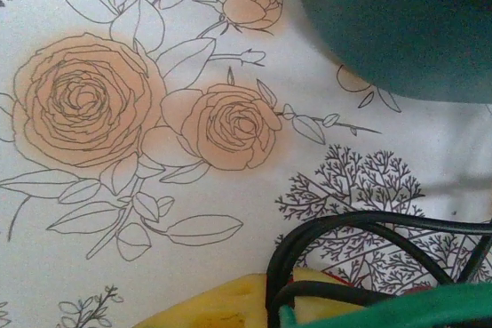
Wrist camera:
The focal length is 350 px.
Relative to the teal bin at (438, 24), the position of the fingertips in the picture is lower.
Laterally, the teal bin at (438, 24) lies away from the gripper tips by 1.2 inches to the right.
